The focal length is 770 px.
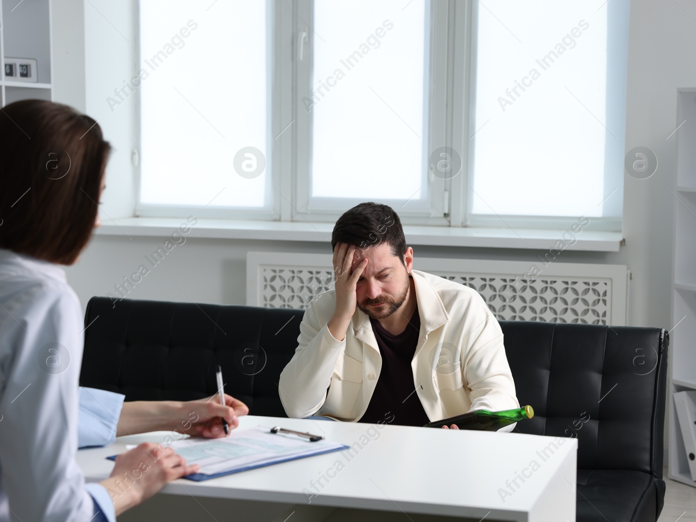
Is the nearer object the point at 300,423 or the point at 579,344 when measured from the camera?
the point at 300,423

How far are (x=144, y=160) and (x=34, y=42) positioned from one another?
0.77 m

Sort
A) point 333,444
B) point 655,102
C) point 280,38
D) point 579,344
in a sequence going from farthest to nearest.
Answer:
point 280,38
point 655,102
point 579,344
point 333,444

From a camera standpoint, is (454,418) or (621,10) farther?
(621,10)

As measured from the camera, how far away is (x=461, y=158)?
12.0ft

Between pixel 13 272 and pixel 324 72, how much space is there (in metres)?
2.97

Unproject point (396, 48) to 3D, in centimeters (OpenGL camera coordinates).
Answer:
(23, 102, -368)

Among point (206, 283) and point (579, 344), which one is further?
point (206, 283)

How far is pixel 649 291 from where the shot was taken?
3.29 meters

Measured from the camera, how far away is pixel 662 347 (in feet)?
6.75

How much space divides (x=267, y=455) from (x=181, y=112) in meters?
2.96

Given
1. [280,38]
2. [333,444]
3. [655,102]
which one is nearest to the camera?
[333,444]

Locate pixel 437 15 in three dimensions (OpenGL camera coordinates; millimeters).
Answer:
(419, 1156, -3619)

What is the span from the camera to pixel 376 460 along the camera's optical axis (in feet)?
4.27

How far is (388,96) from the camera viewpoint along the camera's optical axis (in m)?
3.71

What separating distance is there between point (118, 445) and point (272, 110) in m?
2.69

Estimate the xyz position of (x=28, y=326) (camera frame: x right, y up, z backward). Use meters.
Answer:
(-0.38, -0.08, -0.92)

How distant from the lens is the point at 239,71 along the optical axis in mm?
3885

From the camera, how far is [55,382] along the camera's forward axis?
93 centimetres

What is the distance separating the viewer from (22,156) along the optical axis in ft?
3.16

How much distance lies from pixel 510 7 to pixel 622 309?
4.81 ft

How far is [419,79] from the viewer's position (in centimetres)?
368

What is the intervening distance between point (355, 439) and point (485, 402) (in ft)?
1.55
